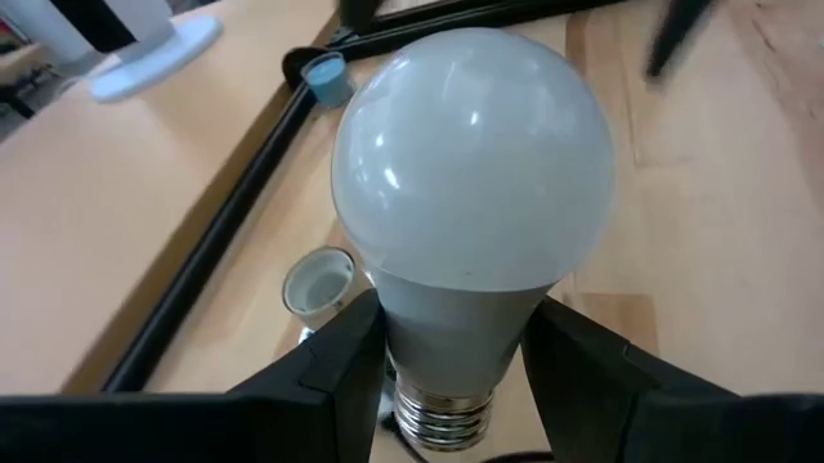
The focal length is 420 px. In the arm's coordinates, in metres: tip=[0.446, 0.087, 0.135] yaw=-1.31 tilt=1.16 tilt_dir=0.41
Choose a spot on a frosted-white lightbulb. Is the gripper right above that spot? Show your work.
Frosted-white lightbulb: at (470, 169)
Spot straight below the gripper: (454, 307)
Offset right in the picture ≈ 0.015 m
Offset up in the picture ≈ -0.010 m, after correcting for the viewing angle (in raw pixels, the point is above the landing spot)
Picture right, in the arm's axes = (cos(yaw), sin(yaw)) = (cos(-1.31), sin(-1.31)) = (0.258, -0.966)
Picture up, in the arm's axes = (-sin(yaw), cos(yaw)) = (0.966, 0.258)
Move = offset right × picture right + offset up × picture up = 0.015 × (0.258, -0.966) + (-0.010) × (0.966, 0.258) = (-0.006, -0.017) m
New position = tip + move = (0.446, 0.087) + (-0.006, -0.017) = (0.440, 0.070) m
Length of the move = √((-0.006)² + (-0.017)²) = 0.018 m
Lined up (within 0.02 m)? 0.018 < 0.02, so yes
